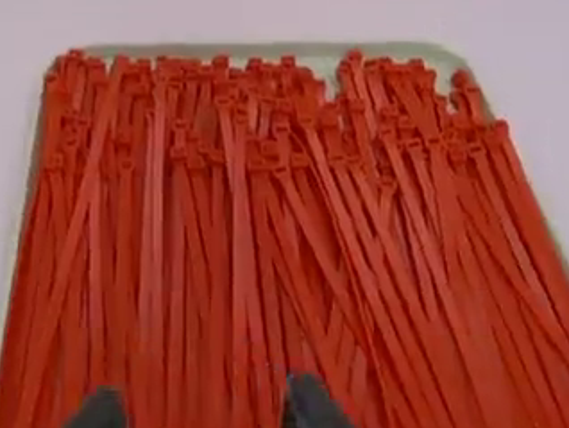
Q1. Is the point at [348, 179] further away from the camera than the point at [424, 59]? True or false?
A1. false

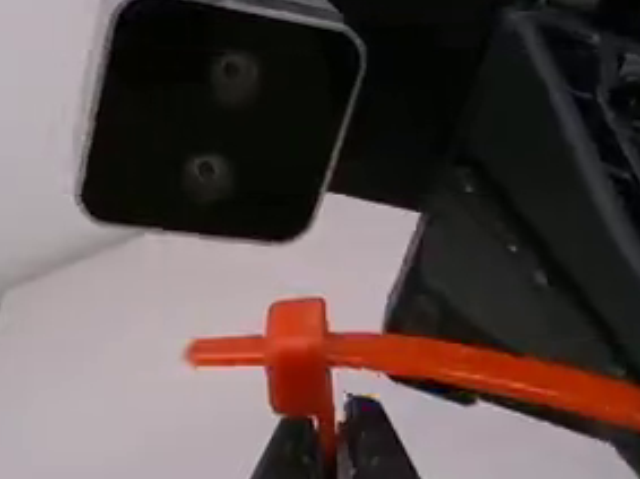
Q2. Is the point at [403, 168] further away from the camera than the point at [611, 190]? True or false?
A2. true

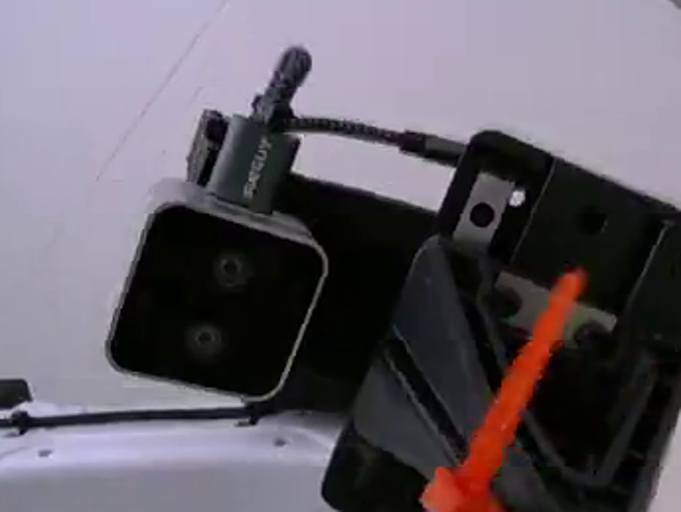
Q3. Is the point at [131, 275] further away from the camera than the point at [281, 503]? True or false?
A3. false

